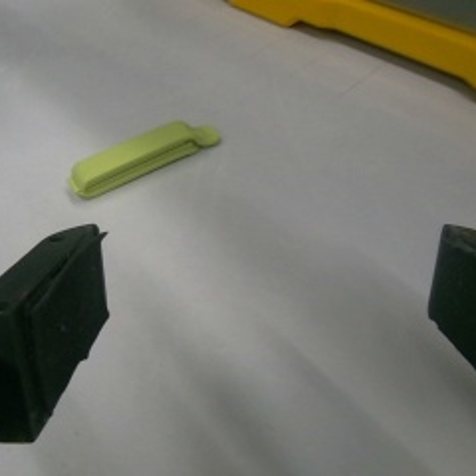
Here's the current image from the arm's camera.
- the yellow-green clip size along longest axis: 64 millimetres
- the yellow-green clip aperture needed: 17 millimetres
